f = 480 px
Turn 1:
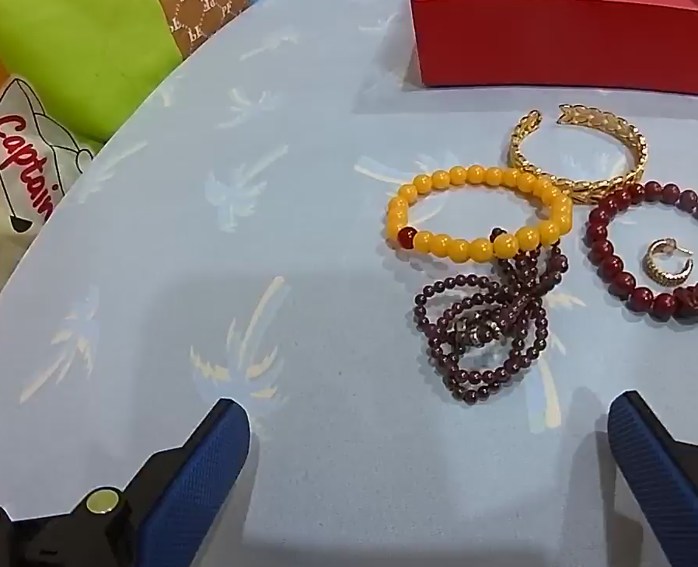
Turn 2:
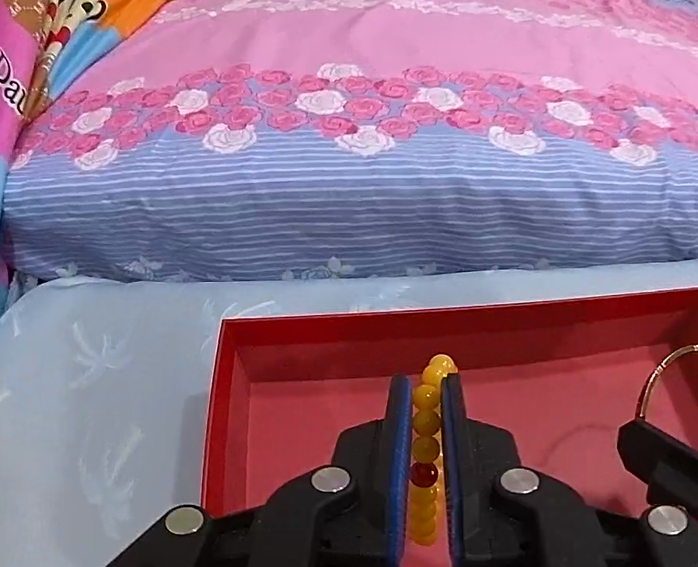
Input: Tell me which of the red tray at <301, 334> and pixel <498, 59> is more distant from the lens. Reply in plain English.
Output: Pixel <498, 59>, by depth.
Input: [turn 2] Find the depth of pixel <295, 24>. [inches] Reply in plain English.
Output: The depth is 18.0 in.
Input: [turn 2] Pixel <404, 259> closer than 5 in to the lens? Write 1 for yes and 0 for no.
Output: 0
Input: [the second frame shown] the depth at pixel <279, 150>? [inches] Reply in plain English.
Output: It's roughly 11.7 in from the lens.
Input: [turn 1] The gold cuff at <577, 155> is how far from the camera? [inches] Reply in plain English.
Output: Close to 7.0 in.
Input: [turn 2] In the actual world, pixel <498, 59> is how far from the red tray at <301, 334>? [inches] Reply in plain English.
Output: 13.5 in or so.
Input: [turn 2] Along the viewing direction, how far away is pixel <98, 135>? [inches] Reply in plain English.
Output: I'd say 12.7 in.
